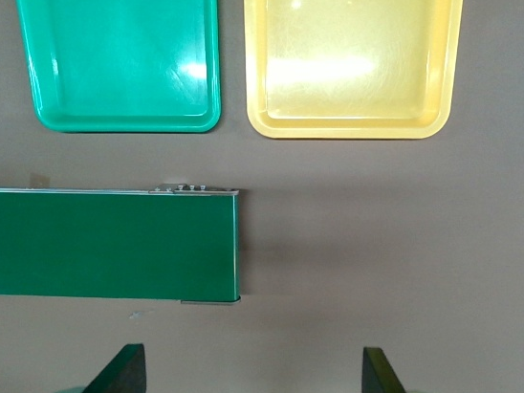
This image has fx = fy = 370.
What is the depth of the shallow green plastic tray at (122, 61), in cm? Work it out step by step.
True size ≈ 25.2 cm
Edge pixels: (27, 61), (218, 61)
Size in pixels = 218 - 27 = 191 px
Distance from the camera = focal length × true size / size in pixels = 370 × 25.2 / 191 = 48.8 cm
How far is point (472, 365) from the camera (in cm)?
61.0
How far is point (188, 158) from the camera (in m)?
0.53
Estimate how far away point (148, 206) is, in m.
0.48
